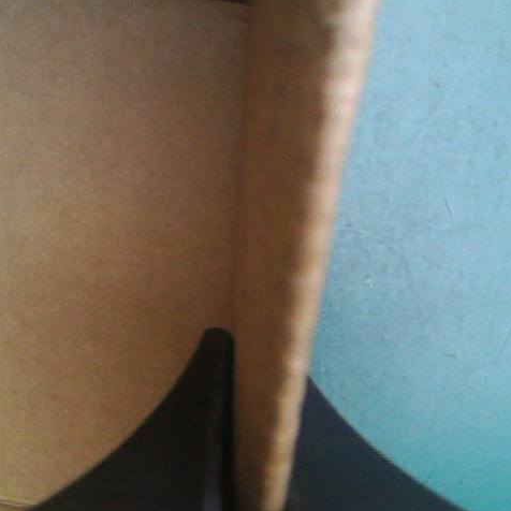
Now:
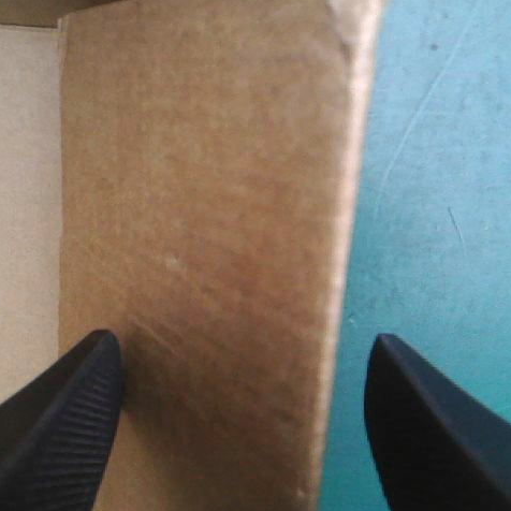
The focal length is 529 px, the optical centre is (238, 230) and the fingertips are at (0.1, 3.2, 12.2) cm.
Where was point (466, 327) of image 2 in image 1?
[457, 293]
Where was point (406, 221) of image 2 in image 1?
[413, 205]
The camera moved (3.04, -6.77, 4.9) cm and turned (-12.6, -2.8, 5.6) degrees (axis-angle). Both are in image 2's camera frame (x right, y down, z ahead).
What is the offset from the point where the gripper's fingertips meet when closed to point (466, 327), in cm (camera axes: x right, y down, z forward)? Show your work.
In image 1: (457, 293)
Lens distortion: small
With the camera's turn undone = (457, 293) rotated by (12.6, 2.8, -5.6) degrees = (488, 153)
Disparity in y = 153 - 327 = -174 px
Pixels from centre = 153 - 230 = -77 px
Depth = (focal length * move down - pixels from centre * move ahead) / disparity = (529 * (-6.77) - (-77) * 4.9) / (-174) = (-3581.33 - (-377.3)) / (-174) = -3204.03 / (-174) = 18.4 cm
Right of the camera = (x - centre x) * depth / focal length = (466 - 238) * 18.4 / 529 = 7.9 cm
Down from the camera = (y - centre y) * depth / focal length = (327 - 230) * 18.4 / 529 = 3.4 cm
Offset = (right, down, depth) - fingertips = (7.9, 3.4, 18.4) - (0.1, 3.2, 12.2) = (7.8, 0.2, 6.2) cm
Between the fingers? no
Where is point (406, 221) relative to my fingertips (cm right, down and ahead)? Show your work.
In image 1: (413, 205)
Lens distortion: small
With the camera's turn undone = (413, 205) rotated by (12.6, 2.8, -5.6) degrees = (440, 64)
Disparity in y = 64 - 221 = -157 px
Pixels from centre = 64 - 230 = -166 px
Depth = (focal length * move down - pixels from centre * move ahead) / disparity = (529 * (-6.77) - (-166) * 4.9) / (-157) = (-3581.33 - (-813.4)) / (-157) = -2767.93 / (-157) = 17.6 cm
Right of the camera = (x - centre x) * depth / focal length = (406 - 238) * 17.6 / 529 = 5.6 cm
Down from the camera = (y - centre y) * depth / focal length = (221 - 230) * 17.6 / 529 = -0.3 cm
Offset = (right, down, depth) - fingertips = (5.6, -0.3, 17.6) - (0.1, 3.2, 12.2) = (5.5, -3.5, 5.4) cm
Between the fingers? no
